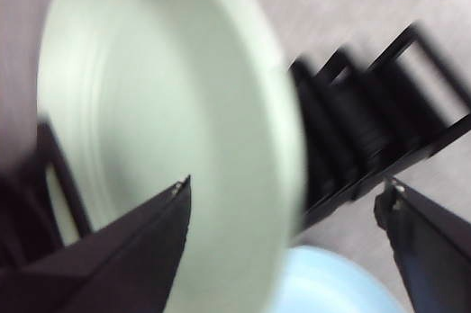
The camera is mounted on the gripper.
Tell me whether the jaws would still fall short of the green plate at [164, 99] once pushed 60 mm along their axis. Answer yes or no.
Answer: Yes.
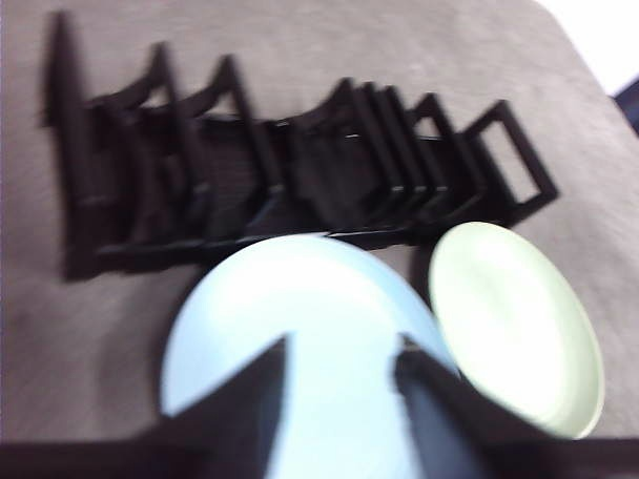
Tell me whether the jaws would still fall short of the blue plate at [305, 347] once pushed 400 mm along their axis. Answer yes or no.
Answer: No.
